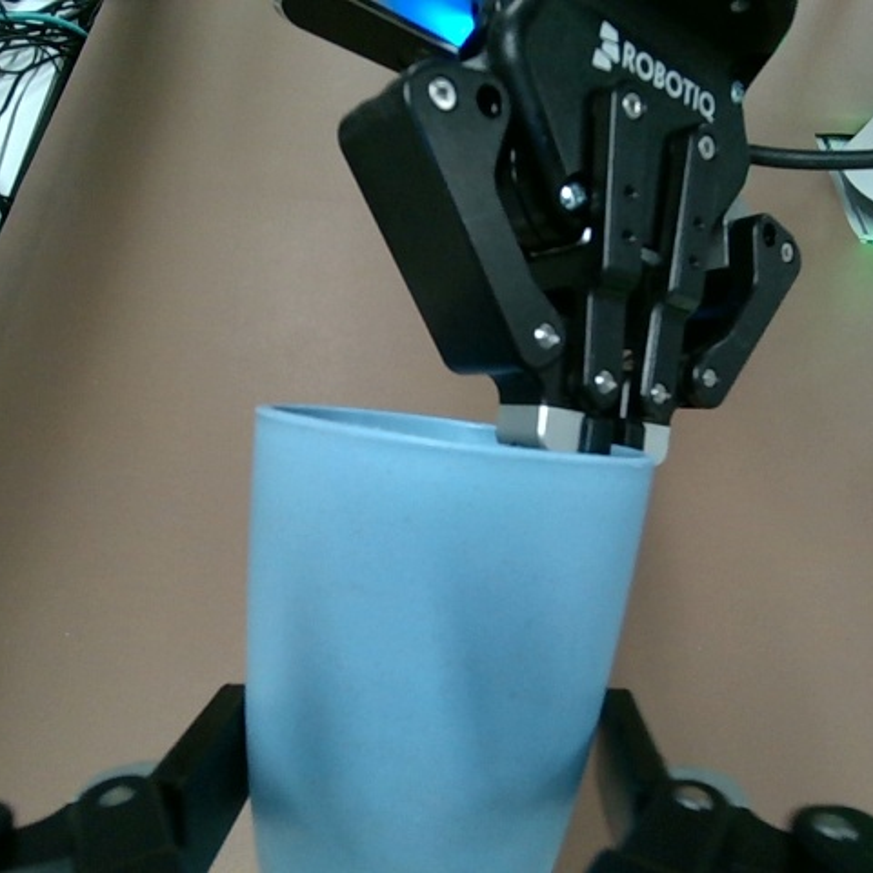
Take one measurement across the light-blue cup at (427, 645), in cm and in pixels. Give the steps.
Actual size ~ 6.3 cm
Edges: (249, 637), (612, 654)
Size in pixels = sqrt((612 - 249)**2 + (654 - 637)**2) = 363 px
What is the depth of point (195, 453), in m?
0.60
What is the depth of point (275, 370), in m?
0.65
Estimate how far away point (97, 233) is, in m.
0.71
